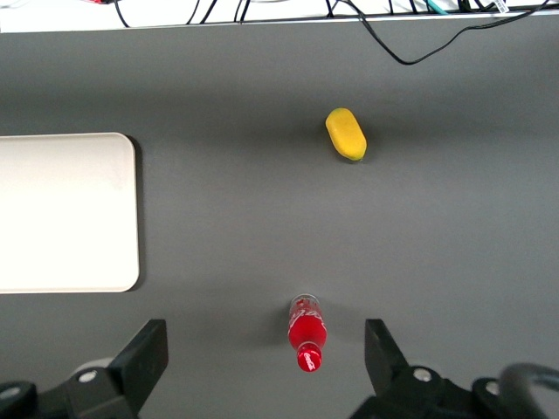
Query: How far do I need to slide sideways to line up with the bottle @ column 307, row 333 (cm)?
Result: 3.8 right
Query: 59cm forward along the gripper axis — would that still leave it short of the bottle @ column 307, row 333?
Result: No
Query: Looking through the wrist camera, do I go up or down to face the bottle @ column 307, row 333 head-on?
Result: down
